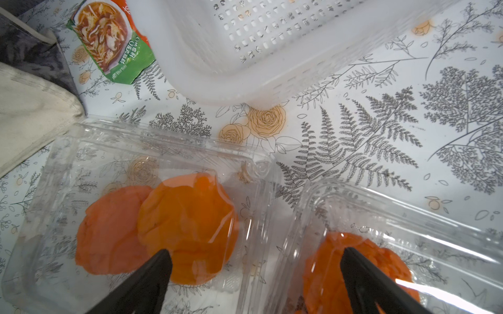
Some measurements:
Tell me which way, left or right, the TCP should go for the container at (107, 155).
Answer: Left.
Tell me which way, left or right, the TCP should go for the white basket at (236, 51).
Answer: Left.
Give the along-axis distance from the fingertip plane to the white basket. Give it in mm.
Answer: 164mm.
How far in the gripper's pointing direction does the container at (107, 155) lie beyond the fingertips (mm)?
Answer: 122mm.
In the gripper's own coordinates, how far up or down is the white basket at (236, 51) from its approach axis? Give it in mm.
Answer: Up by 96mm.
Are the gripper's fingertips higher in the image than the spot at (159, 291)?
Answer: Yes.
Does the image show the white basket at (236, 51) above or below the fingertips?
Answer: Above.
